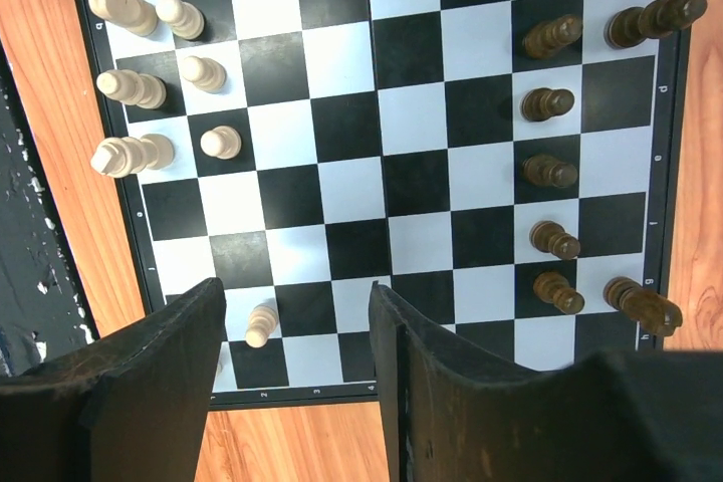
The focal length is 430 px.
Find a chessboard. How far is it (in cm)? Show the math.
Position in the image: (371, 191)
Endpoints: (123, 203), (673, 203)
Span in pixels = 673 - 123 = 550 px
True span ~ 28.1 cm
Depth = focal length * true span / span in pixels = 430 * 28.1 / 550 = 22.0 cm
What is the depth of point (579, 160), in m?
0.208
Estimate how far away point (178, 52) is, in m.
0.211
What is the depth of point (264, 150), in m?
0.219
